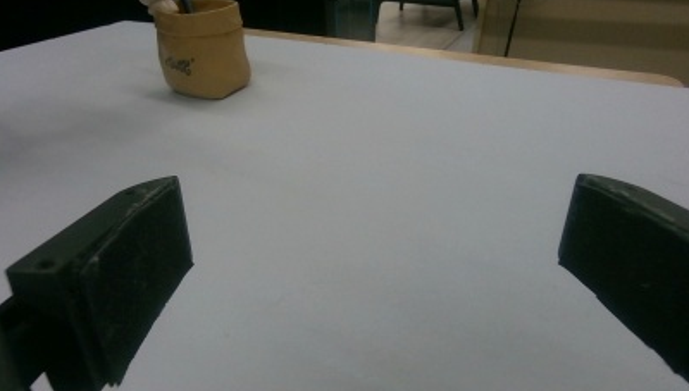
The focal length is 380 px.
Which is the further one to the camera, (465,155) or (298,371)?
(465,155)

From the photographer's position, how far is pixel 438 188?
0.768 feet

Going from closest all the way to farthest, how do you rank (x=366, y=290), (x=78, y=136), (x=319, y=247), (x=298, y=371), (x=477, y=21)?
(x=298, y=371) → (x=366, y=290) → (x=319, y=247) → (x=78, y=136) → (x=477, y=21)

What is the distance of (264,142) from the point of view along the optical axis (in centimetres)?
29.2

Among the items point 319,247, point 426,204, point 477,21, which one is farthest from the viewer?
point 477,21

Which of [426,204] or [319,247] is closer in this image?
[319,247]

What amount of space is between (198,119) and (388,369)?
0.881ft

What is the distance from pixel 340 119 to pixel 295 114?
4.1cm

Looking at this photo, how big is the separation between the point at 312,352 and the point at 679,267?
12.4 centimetres

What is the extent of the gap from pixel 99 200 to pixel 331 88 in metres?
0.23

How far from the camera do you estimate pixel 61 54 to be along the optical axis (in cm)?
49.9

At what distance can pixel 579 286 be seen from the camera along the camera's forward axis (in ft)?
0.55

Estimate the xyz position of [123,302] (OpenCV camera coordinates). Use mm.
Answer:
(-39, 19, 66)

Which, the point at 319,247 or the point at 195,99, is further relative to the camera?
the point at 195,99

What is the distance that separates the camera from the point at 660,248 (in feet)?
0.21

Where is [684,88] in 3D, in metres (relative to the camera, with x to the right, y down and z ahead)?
(0.310, -0.097, 0.337)

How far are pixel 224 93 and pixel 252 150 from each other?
11.0cm

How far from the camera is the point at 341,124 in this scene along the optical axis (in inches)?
12.19

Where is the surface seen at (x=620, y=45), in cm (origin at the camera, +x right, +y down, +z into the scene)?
(95.3, -51.6, 127.3)

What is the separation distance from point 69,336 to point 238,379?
0.10 metres

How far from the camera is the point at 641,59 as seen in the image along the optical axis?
4.163ft

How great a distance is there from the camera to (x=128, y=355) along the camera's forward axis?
67 millimetres

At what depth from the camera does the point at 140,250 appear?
0.07 meters
